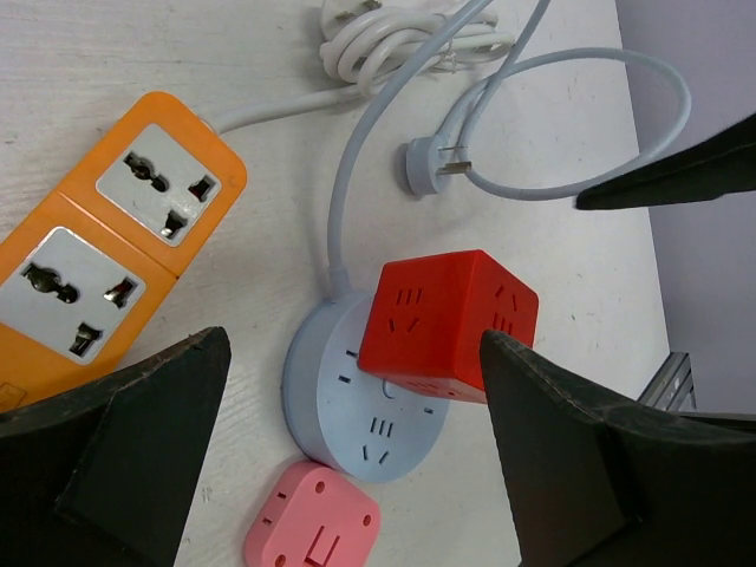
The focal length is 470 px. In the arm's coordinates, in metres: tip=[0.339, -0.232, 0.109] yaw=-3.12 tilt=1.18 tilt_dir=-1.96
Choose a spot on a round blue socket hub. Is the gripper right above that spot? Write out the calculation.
Round blue socket hub: pixel (369, 428)
Where the gripper would land: (224, 342)
Gap right in the picture ≈ 0.066 m
Gap up in the picture ≈ -0.042 m
Picture right, in the arm's axes = (cos(yaw), sin(yaw)) = (cos(-3.12), sin(-3.12)) = (-1.000, -0.022)
Picture up, in the arm's axes = (-sin(yaw), cos(yaw)) = (0.022, -1.000)
Move = gap right × picture right + gap up × picture up = 0.066 × (-1.000, -0.022) + (-0.042) × (0.022, -1.000) = (-0.067, 0.041) m
Goal = tip + move = (0.339, -0.232) + (-0.067, 0.041) = (0.272, -0.191) m
Distance to move = √((-0.067)² + 0.041²) = 0.079 m
Lined up (within 0.02 m)? 0.079 ≥ 0.02, so no
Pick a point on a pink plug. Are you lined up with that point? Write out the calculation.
Pink plug: pixel (315, 520)
Where the gripper would land: (224, 342)
Gap right in the picture ≈ 0.045 m
Gap up in the picture ≈ -0.086 m
Picture right, in the arm's axes = (cos(yaw), sin(yaw)) = (cos(-3.12), sin(-3.12)) = (-1.000, -0.022)
Picture up, in the arm's axes = (-sin(yaw), cos(yaw)) = (0.022, -1.000)
Move = gap right × picture right + gap up × picture up = 0.045 × (-1.000, -0.022) + (-0.086) × (0.022, -1.000) = (-0.047, 0.085) m
Goal = tip + move = (0.339, -0.232) + (-0.047, 0.085) = (0.292, -0.147) m
Distance to move = √((-0.047)² + 0.085²) = 0.097 m
Lined up (within 0.02 m)? 0.097 ≥ 0.02, so no
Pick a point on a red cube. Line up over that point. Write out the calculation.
Red cube: pixel (437, 304)
Where the gripper would land: (224, 342)
Gap right in the picture ≈ 0.063 m
Gap up in the picture ≈ 0.017 m
Picture right, in the arm's axes = (cos(yaw), sin(yaw)) = (cos(-3.12), sin(-3.12)) = (-1.000, -0.022)
Picture up, in the arm's axes = (-sin(yaw), cos(yaw)) = (0.022, -1.000)
Move = gap right × picture right + gap up × picture up = 0.063 × (-1.000, -0.022) + 0.017 × (0.022, -1.000) = (-0.063, -0.018) m
Goal = tip + move = (0.339, -0.232) + (-0.063, -0.018) = (0.276, -0.250) m
Distance to move = √((-0.063)² + (-0.018)²) = 0.066 m
Lined up to begin with (within 0.02 m)? 0.066 ≥ 0.02, so no
